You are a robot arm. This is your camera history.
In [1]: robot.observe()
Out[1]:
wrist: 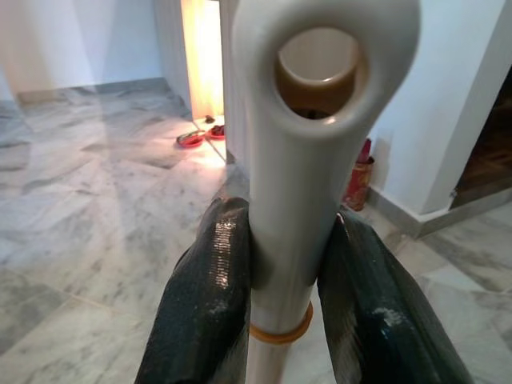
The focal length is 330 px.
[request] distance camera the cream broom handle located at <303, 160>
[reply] 0.060 m.
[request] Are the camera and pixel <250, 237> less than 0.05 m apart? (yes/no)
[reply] No.
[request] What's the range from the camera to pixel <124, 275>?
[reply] 1.055 m.
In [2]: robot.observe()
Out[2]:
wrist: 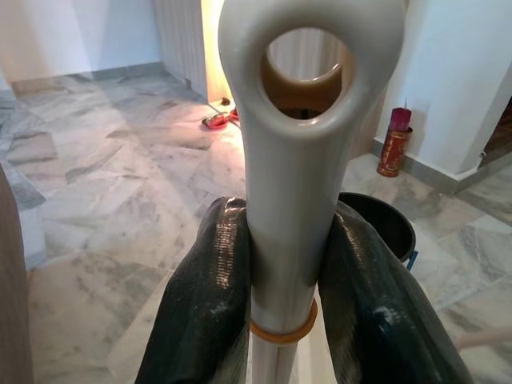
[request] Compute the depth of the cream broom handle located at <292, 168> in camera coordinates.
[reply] 0.062 m.
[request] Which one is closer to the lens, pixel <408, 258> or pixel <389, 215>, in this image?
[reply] Pixel <408, 258>.
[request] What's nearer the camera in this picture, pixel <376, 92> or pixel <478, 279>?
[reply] Pixel <376, 92>.
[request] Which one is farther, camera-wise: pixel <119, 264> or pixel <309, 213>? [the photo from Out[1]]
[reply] Pixel <119, 264>.
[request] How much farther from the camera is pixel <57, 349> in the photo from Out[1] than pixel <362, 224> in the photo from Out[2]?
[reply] 0.783 m.
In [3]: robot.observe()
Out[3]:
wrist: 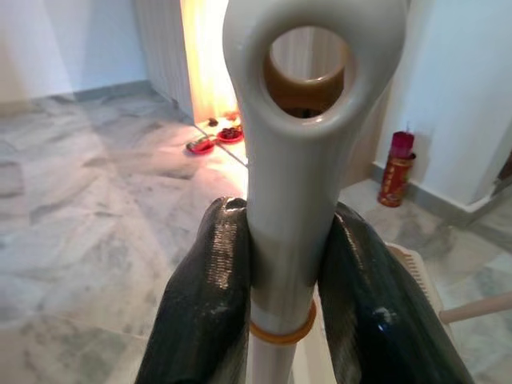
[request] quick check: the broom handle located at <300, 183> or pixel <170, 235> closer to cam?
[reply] The broom handle located at <300, 183>.
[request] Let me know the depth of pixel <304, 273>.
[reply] 0.082 m.
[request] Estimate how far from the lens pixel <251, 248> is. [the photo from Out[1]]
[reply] 0.080 m.
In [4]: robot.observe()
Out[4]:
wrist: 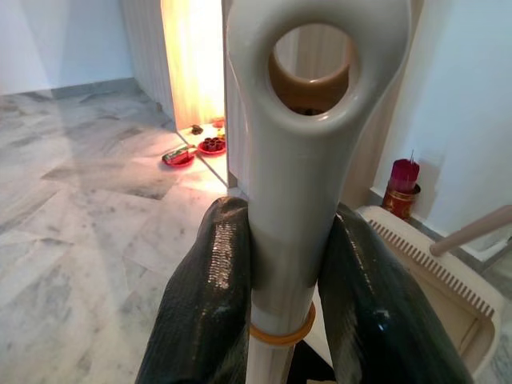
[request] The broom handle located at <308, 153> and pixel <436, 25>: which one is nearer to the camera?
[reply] The broom handle located at <308, 153>.
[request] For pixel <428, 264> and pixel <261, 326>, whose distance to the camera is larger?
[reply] Pixel <428, 264>.
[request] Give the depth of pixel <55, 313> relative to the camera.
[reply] 0.900 m.
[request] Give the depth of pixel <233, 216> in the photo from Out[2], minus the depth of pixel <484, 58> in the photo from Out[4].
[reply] -0.753 m.
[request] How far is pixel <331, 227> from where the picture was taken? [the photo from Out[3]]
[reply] 0.079 m.
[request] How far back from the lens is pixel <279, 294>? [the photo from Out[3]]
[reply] 0.087 m.
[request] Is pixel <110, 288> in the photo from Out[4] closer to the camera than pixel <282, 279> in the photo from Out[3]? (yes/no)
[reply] No.
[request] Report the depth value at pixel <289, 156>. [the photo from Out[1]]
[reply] 0.060 m.
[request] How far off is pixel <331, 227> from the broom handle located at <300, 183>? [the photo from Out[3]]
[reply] 0.020 m.
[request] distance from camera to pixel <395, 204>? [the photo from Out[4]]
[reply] 1.047 m.
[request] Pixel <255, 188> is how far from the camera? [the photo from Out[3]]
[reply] 0.071 m.
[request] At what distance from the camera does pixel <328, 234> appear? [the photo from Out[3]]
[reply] 0.079 m.
